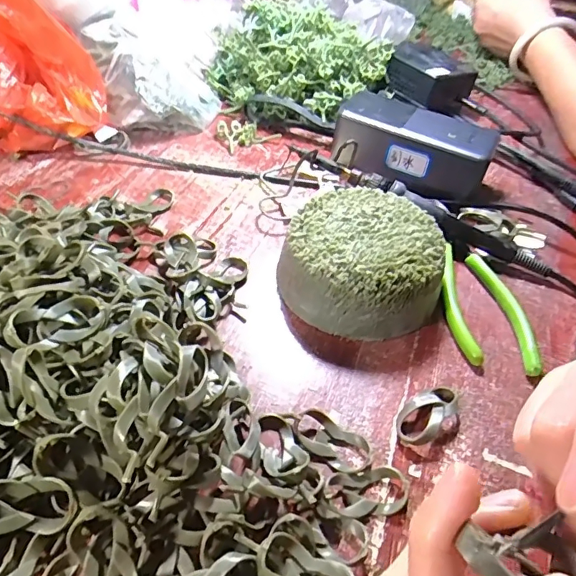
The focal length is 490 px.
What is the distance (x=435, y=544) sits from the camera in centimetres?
11.9

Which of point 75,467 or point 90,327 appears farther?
point 90,327

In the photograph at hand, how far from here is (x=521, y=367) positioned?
1.017 ft

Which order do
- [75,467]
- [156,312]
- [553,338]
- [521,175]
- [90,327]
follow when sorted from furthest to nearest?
[521,175] > [553,338] > [156,312] > [90,327] > [75,467]

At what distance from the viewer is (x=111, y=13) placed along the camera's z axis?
463mm

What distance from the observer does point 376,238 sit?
0.32 m

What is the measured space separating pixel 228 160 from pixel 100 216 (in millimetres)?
137

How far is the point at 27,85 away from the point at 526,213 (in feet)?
1.38

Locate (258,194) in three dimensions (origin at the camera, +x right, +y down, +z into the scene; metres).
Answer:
(-0.024, -0.077, 0.408)

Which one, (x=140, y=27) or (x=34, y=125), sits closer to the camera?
(x=34, y=125)

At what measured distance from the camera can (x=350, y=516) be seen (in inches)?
9.31

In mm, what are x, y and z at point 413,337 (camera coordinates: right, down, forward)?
(81, 32, 322)

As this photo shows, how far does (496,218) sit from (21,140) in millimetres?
389

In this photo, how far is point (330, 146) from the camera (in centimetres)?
46.4

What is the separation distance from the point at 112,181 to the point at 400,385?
28.1 cm

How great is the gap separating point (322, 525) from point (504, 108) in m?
0.49

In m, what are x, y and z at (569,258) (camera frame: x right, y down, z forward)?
(0.221, -0.023, 0.388)

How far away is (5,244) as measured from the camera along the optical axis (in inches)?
11.85

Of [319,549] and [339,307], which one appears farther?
[339,307]

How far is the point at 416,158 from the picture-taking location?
1.329ft

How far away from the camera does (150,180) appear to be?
0.41m

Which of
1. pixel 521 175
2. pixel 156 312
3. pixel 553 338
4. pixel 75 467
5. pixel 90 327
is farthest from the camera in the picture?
pixel 521 175

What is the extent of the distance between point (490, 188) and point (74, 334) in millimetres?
367
